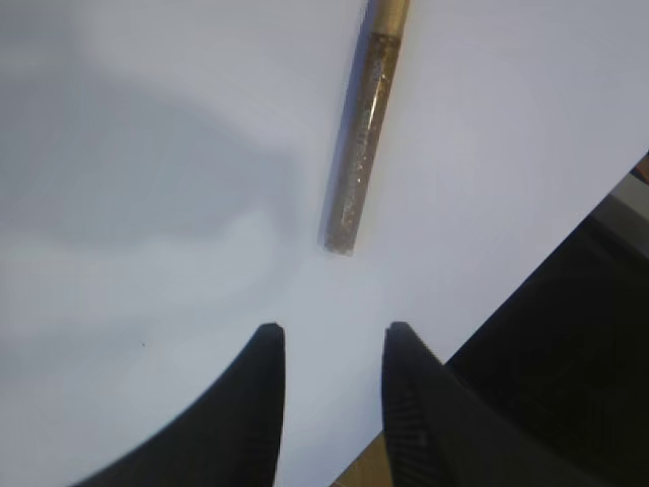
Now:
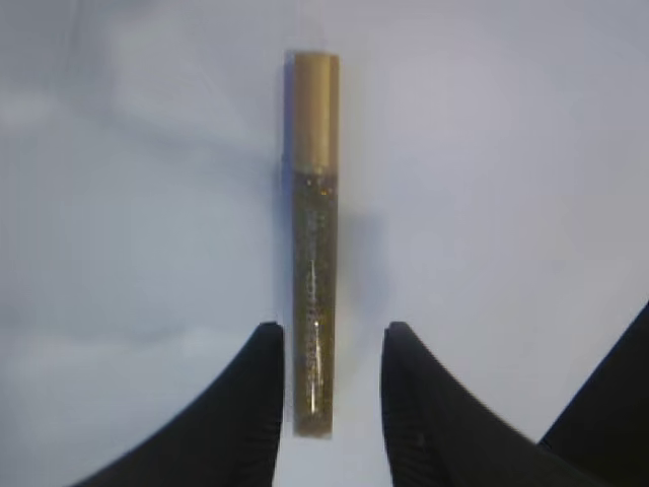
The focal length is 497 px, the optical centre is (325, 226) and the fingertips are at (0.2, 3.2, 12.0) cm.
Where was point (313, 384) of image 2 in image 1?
[348, 205]
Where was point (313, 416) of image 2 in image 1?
[343, 228]
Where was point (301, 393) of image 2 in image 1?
[338, 210]
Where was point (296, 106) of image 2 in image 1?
out of view
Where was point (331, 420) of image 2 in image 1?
[354, 241]
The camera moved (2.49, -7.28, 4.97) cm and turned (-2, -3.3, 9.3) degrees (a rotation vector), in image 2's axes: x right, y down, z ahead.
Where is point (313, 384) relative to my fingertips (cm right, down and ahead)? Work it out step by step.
Match in image 1: (348, 205)
Lens distortion: small
With the camera's turn undone = (348, 205) rotated by (2, 3.3, -9.3) degrees = (372, 182)
Shift in y = 182 - 384 = -202 px
Pixels from centre = 182 - 226 = -44 px
Depth = (focal length * move down - pixels from centre * move ahead) / shift = (497 * (-7.28) - (-44) * 4.97) / (-202) = (-3618.16 - (-218.68)) / (-202) = -3399.48 / (-202) = 16.8 cm
Right of the camera = (x - centre x) * depth / focal length = (313 - 325) * 16.8 / 497 = -0.4 cm
Down from the camera = (y - centre y) * depth / focal length = (384 - 226) * 16.8 / 497 = 5.3 cm
Offset = (right, down, depth) - fingertips = (-0.4, 5.3, 16.8) - (0.2, 3.2, 12.0) = (-0.6, 2.1, 4.8) cm
Between the fingers? no
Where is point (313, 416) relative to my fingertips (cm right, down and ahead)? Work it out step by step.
Match in image 1: (343, 228)
Lens distortion: small
With the camera's turn undone = (343, 228) rotated by (2, 3.3, -9.3) degrees = (370, 205)
Shift in y = 205 - 416 = -211 px
Pixels from centre = 205 - 226 = -21 px
Depth = (focal length * move down - pixels from centre * move ahead) / shift = (497 * (-7.28) - (-21) * 4.97) / (-211) = (-3618.16 - (-104.37)) / (-211) = -3513.79 / (-211) = 16.7 cm
Right of the camera = (x - centre x) * depth / focal length = (313 - 325) * 16.7 / 497 = -0.4 cm
Down from the camera = (y - centre y) * depth / focal length = (416 - 226) * 16.7 / 497 = 6.4 cm
Offset = (right, down, depth) - fingertips = (-0.4, 6.4, 16.7) - (0.2, 3.2, 12.0) = (-0.6, 3.2, 4.7) cm
Between the fingers? no
